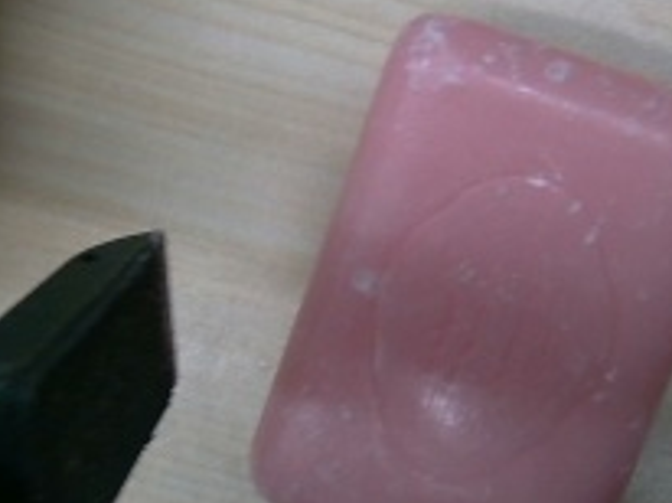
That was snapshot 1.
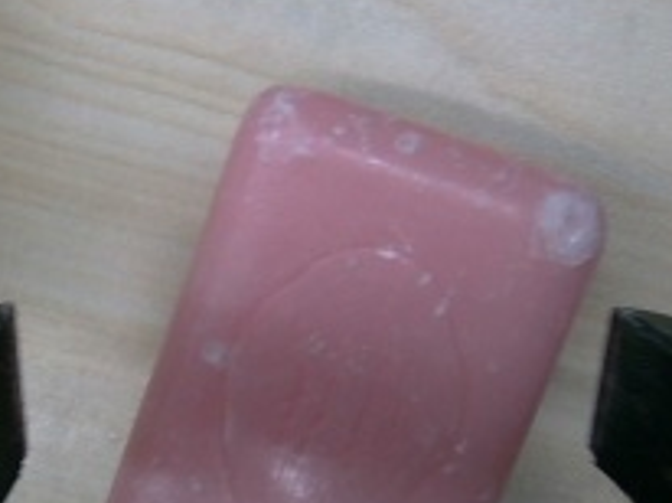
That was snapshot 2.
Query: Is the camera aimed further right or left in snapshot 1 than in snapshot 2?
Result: left
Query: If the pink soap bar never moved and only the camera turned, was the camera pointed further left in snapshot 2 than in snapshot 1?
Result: no
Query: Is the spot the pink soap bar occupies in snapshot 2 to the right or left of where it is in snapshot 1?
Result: left
